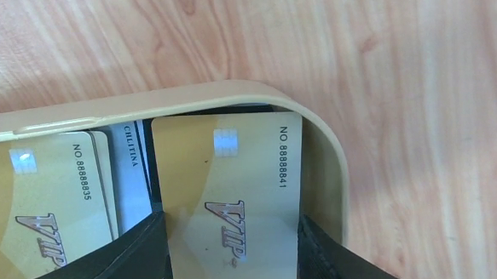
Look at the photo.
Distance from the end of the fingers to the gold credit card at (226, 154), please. 3.0 centimeters
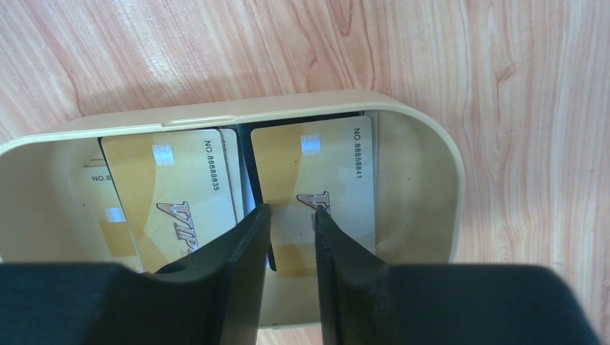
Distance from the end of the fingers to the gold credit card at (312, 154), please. 3.1 centimeters
